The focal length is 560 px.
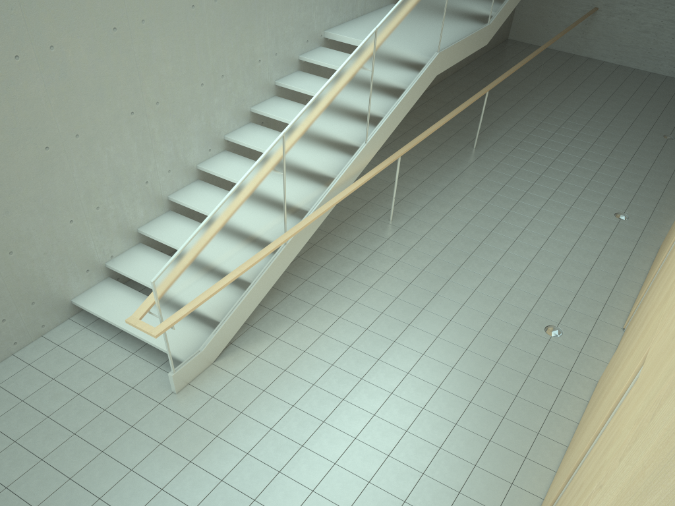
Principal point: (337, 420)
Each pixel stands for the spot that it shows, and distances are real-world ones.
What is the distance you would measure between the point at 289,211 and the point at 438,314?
186cm

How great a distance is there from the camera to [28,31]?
4.10 m

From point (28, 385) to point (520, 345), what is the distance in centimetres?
466

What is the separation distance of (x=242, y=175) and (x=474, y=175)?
374 cm

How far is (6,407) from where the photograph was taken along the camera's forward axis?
15.7 ft

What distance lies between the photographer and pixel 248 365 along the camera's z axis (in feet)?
17.3

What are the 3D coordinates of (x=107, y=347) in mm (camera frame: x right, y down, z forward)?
(-2188, -694, 5319)

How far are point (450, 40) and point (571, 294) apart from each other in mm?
3338

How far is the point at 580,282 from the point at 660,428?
221 inches

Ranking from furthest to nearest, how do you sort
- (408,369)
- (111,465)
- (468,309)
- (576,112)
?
(576,112) → (468,309) → (408,369) → (111,465)

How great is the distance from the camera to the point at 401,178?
7882 mm

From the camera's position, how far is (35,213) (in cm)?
478

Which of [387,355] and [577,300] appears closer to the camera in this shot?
[387,355]

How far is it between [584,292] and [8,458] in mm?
5970

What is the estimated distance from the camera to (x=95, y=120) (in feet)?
16.0

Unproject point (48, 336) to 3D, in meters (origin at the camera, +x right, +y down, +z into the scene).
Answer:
(-2.78, -0.81, 5.38)

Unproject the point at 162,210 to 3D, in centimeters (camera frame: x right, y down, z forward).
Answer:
(-187, -225, 599)

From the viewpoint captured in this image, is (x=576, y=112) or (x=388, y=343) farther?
(x=576, y=112)

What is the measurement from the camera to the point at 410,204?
7.42 metres

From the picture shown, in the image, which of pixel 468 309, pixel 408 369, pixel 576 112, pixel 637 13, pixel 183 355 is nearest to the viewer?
pixel 183 355

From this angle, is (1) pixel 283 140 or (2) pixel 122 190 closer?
(1) pixel 283 140

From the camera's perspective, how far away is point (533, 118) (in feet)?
31.4

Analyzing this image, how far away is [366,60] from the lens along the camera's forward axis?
525cm
